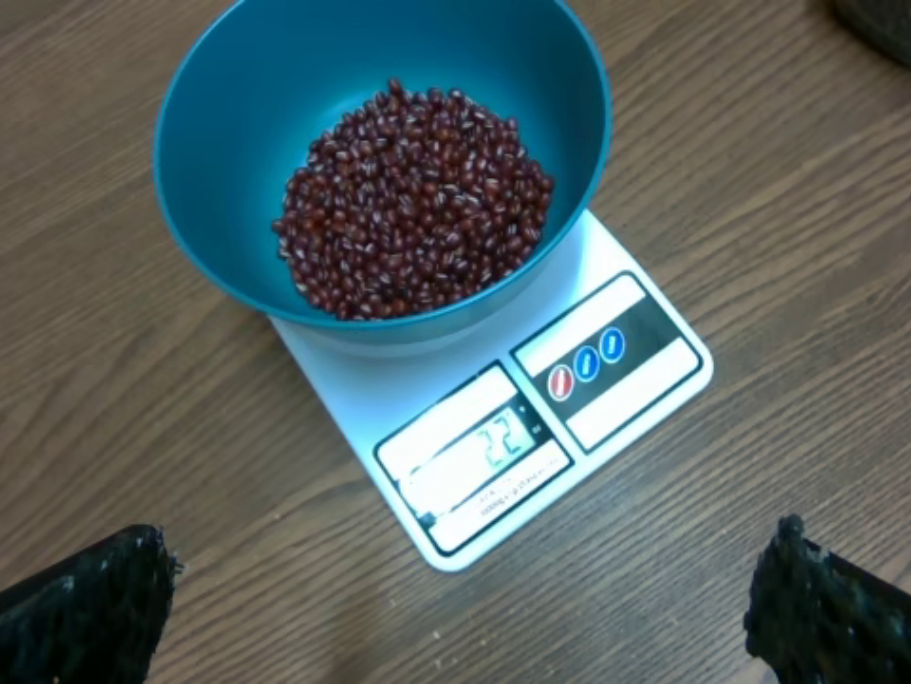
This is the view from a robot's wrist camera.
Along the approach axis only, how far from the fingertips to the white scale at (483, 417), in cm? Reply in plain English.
The remaining forward travel before the fingers are even with the white scale at (483, 417) is 15.5 cm.
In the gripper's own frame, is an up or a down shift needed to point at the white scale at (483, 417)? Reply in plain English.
In the gripper frame, the vertical direction toward the white scale at (483, 417) is down.
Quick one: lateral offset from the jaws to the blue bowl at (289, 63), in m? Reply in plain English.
The sideways correction needed to align the end effector with the blue bowl at (289, 63) is 0.080 m left.
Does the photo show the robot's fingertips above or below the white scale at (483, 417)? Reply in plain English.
In the photo, the robot's fingertips are below the white scale at (483, 417).
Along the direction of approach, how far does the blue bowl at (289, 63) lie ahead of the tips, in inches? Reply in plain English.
For the fingertips to be even with the blue bowl at (289, 63), the arm must advance 9.0 in.
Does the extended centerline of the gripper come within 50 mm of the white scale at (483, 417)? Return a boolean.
False
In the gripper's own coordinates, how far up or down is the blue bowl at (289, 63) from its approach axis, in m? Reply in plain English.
The up/down offset of the blue bowl at (289, 63) from the tool axis, in the gripper's frame, is 0.064 m up.
